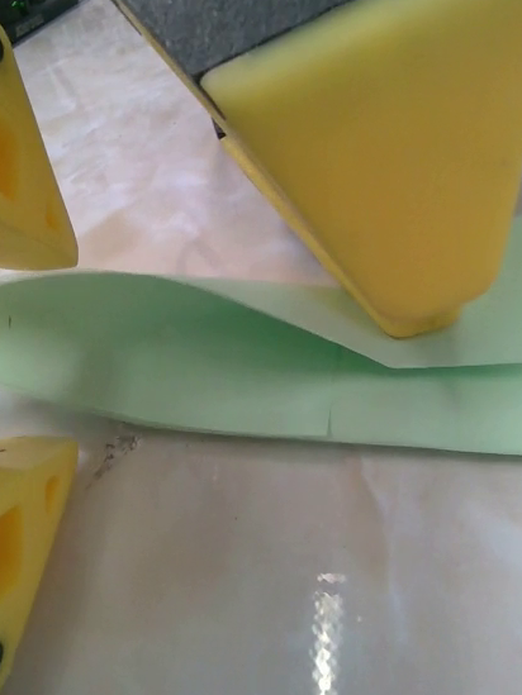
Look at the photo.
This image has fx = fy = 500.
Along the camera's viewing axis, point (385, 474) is 8.7 centimetres out.
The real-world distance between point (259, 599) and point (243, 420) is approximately 3.1 centimetres.
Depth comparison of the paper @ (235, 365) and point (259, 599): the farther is the paper @ (235, 365).
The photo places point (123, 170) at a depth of 18.2 centimetres.
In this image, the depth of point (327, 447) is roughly 9.2 centimetres.
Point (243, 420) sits 9.4 centimetres from the camera.
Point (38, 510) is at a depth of 7.2 centimetres.
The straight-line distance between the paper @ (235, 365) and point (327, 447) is 2.6 centimetres.
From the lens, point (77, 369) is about 10.8 centimetres away.
